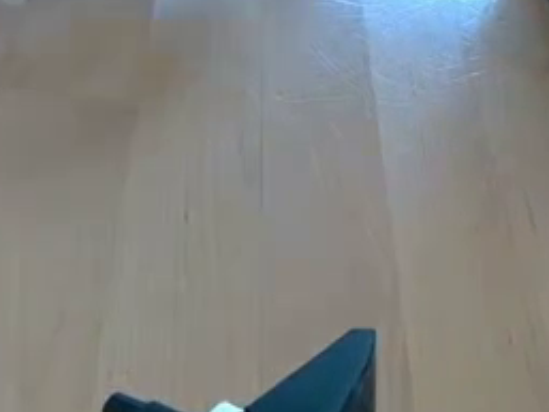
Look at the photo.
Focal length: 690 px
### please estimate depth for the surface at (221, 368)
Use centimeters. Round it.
Maybe 21 cm.

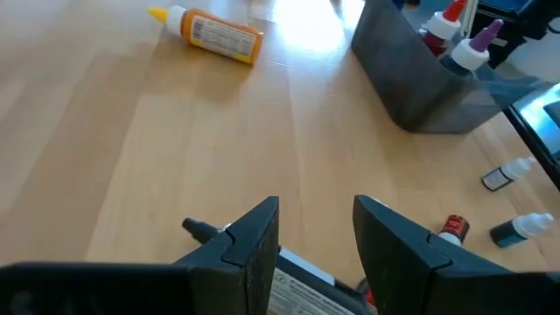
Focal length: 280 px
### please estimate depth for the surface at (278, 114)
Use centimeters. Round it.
Maybe 28 cm.

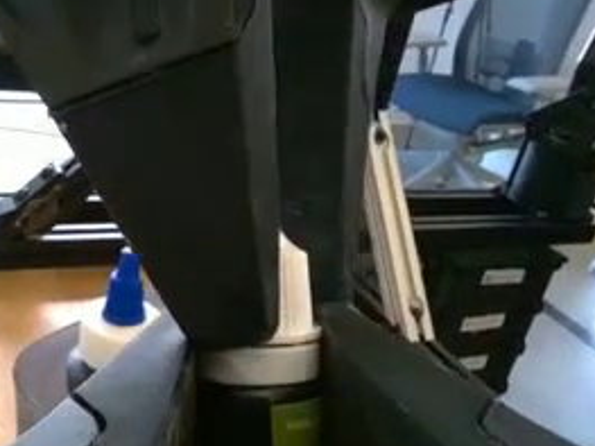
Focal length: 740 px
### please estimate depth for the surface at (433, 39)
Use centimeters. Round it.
Maybe 307 cm.

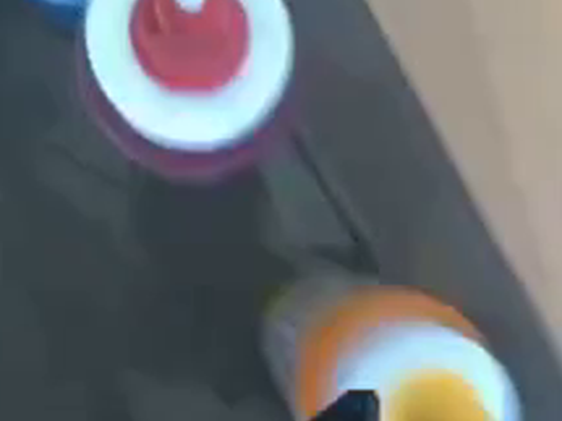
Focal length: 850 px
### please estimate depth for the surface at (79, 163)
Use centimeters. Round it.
Maybe 21 cm.

